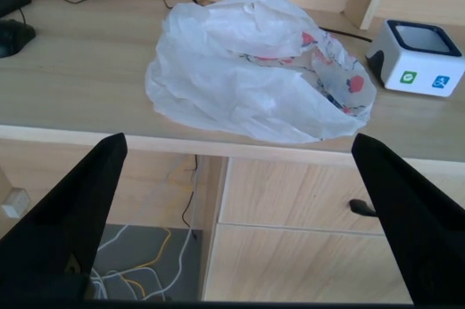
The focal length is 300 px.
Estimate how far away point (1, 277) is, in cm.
6.5
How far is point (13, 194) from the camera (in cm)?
108.6
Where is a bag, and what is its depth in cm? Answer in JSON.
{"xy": [247, 72], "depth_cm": 23.9}
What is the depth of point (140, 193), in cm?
111.6
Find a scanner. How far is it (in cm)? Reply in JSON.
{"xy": [421, 55], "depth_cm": 41.3}
